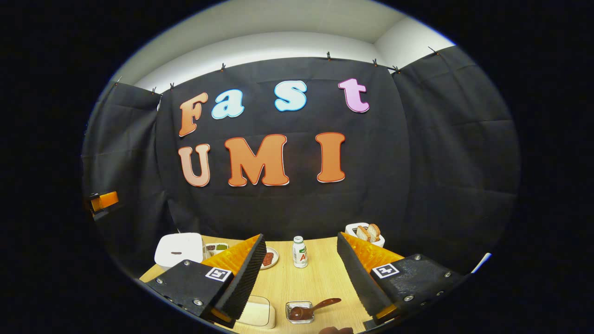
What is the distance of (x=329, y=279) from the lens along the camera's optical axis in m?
0.397

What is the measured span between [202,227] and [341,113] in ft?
4.256

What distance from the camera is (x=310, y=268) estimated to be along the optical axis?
0.483m

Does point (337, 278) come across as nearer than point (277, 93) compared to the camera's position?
Yes

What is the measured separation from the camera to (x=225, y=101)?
74.8 centimetres

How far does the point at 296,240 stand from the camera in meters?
0.486

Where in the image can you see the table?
(320, 282)

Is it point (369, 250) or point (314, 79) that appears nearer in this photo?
point (369, 250)

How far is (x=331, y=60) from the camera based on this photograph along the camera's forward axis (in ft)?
2.351

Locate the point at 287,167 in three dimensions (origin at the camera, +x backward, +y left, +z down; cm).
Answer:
(-77.9, 5.8, -1.6)

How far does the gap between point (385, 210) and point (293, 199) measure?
1.935 feet

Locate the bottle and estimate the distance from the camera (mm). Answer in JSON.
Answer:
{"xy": [300, 253], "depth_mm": 475}

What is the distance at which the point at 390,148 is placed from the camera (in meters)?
0.772

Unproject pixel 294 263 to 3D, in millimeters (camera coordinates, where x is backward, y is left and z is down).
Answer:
(-495, 15, 432)

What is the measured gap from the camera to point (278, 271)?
476mm

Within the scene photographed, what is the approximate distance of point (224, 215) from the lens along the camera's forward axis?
83.1 cm

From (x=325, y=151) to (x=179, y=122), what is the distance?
1025 millimetres

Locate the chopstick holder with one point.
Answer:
(299, 306)

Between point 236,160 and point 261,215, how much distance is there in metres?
0.387

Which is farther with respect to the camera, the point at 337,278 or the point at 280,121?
the point at 280,121
